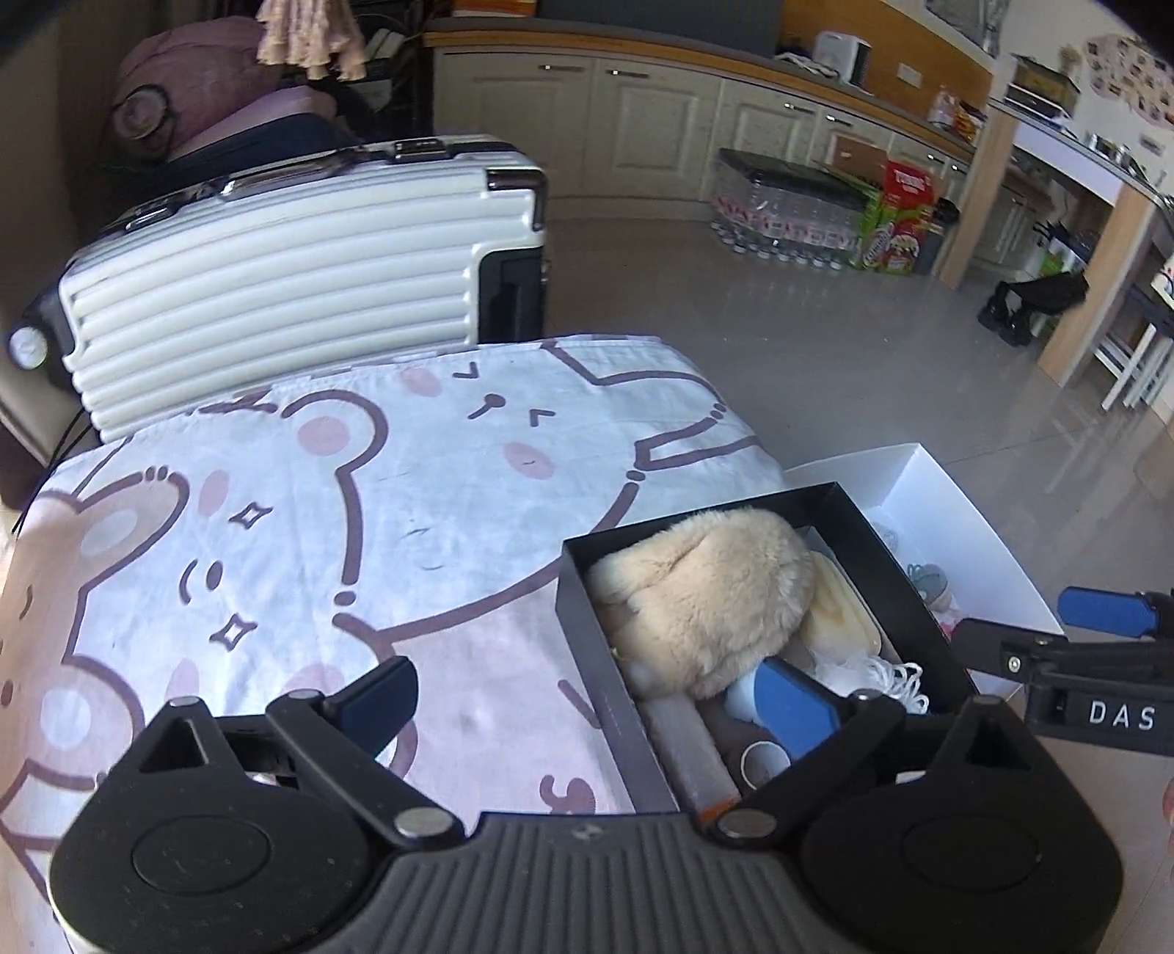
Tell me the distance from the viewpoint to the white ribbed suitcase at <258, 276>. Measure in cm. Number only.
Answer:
36.5
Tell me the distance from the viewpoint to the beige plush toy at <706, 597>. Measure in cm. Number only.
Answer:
26.9
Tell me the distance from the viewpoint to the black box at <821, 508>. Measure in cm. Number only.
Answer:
36.3
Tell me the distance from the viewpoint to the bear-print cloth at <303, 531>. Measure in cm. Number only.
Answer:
35.6
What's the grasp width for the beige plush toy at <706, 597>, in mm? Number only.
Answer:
90
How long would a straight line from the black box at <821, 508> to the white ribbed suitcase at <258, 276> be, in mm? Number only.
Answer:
486
